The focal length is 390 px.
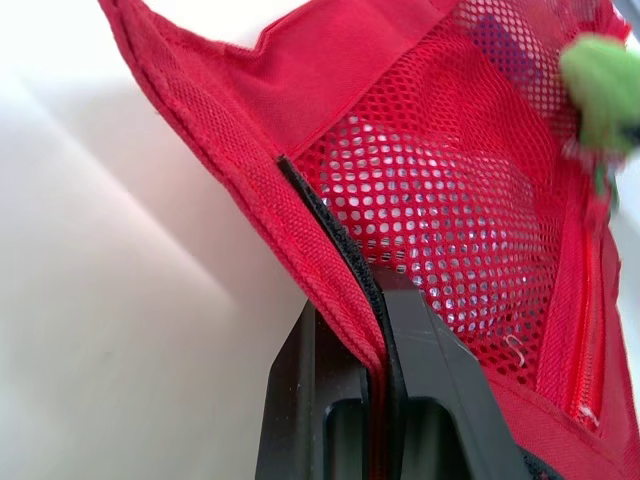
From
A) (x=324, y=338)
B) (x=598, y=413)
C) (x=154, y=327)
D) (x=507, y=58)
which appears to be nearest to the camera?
(x=324, y=338)

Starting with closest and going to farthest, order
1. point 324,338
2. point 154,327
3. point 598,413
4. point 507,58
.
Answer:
point 324,338
point 154,327
point 598,413
point 507,58

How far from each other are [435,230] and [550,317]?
0.059 meters

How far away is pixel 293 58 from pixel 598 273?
0.495ft

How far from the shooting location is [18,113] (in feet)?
0.299

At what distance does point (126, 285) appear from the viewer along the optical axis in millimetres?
91

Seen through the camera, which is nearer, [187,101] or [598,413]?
[187,101]

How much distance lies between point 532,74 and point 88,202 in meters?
0.184

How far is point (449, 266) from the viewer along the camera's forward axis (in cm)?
10.6

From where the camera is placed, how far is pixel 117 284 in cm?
9.1

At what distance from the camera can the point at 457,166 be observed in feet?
0.397

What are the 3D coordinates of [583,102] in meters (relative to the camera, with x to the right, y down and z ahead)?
(0.111, -0.059, 0.163)

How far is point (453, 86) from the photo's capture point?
0.479 feet

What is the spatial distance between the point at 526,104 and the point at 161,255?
6.39 inches

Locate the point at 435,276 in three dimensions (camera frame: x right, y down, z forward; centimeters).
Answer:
(3.0, 0.9, 10.3)

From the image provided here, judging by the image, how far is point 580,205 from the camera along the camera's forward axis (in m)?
0.173

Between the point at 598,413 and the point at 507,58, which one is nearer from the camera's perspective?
the point at 598,413

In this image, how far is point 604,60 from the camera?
0.155 metres

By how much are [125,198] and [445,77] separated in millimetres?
118

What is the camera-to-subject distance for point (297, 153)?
10.2cm

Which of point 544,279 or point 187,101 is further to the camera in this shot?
point 544,279

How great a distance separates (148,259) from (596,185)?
191 mm

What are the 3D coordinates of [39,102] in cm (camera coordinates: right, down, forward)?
(-6.8, -3.4, 9.3)
